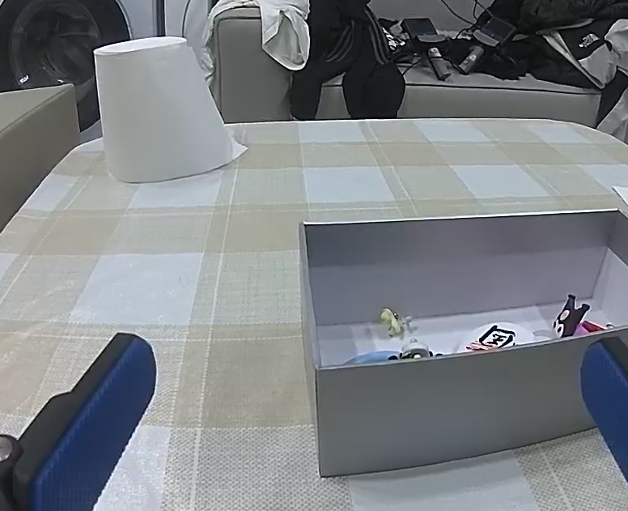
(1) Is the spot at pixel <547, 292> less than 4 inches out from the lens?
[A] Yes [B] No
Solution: [B] No
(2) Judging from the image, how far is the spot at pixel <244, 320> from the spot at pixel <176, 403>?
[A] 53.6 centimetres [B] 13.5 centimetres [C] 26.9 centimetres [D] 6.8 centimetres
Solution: [D] 6.8 centimetres
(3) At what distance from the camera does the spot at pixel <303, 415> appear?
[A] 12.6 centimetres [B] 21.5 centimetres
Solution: [B] 21.5 centimetres
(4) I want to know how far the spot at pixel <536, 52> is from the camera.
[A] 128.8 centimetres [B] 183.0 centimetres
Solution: [A] 128.8 centimetres
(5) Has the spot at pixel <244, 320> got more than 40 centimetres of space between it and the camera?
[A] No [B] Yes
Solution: [A] No
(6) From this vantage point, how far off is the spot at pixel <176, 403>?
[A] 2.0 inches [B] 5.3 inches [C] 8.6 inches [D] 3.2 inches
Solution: [C] 8.6 inches
